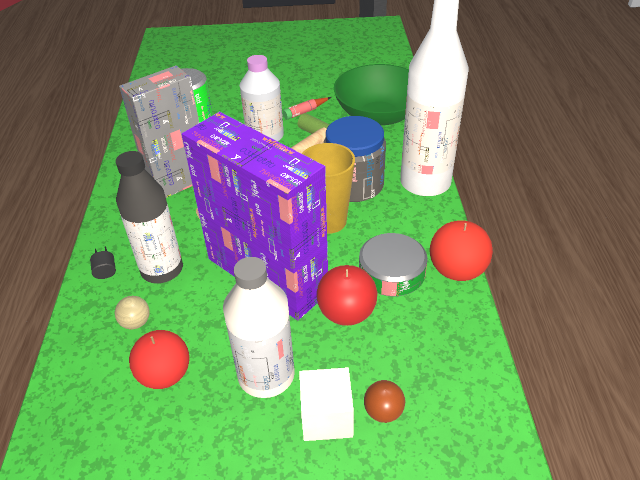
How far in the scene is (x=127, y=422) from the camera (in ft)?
2.15

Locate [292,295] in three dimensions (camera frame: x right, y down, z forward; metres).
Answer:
(-0.032, 0.064, 0.720)

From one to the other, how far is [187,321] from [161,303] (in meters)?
0.05

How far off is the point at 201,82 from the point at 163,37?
17.42 inches

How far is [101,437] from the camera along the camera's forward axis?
2.117 feet

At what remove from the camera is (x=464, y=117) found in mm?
2502

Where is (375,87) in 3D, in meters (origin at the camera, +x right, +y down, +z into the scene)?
(0.098, -0.269, 1.095)

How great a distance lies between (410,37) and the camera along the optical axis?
3007mm

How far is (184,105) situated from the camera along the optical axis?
849mm

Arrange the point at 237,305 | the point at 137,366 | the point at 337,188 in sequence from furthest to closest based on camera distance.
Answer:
the point at 337,188
the point at 137,366
the point at 237,305

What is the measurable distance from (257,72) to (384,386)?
20.88 inches

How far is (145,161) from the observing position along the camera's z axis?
2.889ft

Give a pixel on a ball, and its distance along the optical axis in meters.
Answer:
(132,312), 0.720 meters

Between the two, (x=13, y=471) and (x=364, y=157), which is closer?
(x=13, y=471)

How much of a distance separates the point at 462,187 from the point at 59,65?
1.97m

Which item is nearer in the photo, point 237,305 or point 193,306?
point 237,305

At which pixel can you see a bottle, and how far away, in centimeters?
(259, 330), 59.1 centimeters

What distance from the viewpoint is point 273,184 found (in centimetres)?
61.7

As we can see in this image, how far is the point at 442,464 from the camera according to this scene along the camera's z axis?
0.61 metres
